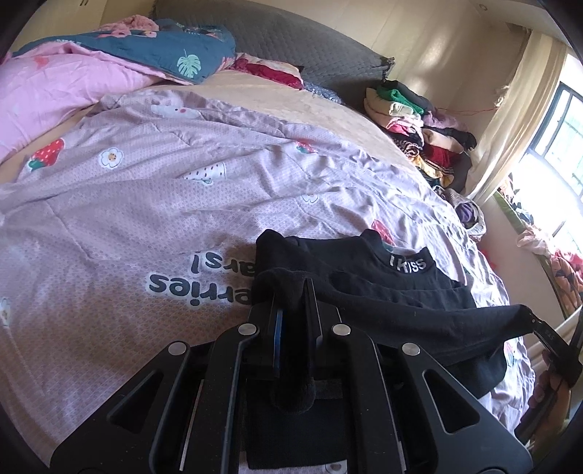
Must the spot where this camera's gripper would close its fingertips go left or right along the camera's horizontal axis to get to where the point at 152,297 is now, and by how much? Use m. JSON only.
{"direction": "left", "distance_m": 0.111}

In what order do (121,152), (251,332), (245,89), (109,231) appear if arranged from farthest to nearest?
(245,89), (121,152), (109,231), (251,332)

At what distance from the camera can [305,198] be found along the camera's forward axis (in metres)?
0.313

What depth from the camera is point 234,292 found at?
0.608 feet

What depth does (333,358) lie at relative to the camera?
64 millimetres

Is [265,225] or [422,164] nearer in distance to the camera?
[265,225]

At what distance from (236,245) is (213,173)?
0.121 m

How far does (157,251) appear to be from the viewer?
0.575ft

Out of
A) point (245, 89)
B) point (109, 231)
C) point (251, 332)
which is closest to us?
point (251, 332)

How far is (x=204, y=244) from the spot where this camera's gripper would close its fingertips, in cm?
11.2

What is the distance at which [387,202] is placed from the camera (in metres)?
0.462

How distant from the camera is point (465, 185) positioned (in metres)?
1.454

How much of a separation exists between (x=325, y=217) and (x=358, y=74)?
1.836 meters

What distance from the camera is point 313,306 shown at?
9.1cm

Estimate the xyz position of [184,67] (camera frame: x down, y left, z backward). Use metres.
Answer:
(-0.561, 0.363, -0.547)

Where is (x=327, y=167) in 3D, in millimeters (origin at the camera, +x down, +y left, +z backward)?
(-131, -73, -440)

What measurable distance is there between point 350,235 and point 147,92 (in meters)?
0.519

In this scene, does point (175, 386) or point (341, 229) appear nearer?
point (175, 386)

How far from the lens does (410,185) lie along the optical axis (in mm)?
605

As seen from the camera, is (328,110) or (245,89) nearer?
(245,89)

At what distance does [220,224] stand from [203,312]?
0.317ft

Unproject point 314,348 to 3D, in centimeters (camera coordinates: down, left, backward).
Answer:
(3.9, -0.8, -6.8)

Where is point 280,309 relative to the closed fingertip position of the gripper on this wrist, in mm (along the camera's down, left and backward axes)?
(-2, 4, 39)

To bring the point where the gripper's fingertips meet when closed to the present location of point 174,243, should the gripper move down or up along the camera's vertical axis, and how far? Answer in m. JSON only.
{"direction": "up", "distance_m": 0.025}

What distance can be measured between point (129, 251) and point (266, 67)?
152.7cm

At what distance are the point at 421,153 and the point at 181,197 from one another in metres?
1.797

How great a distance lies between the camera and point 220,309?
0.170 metres
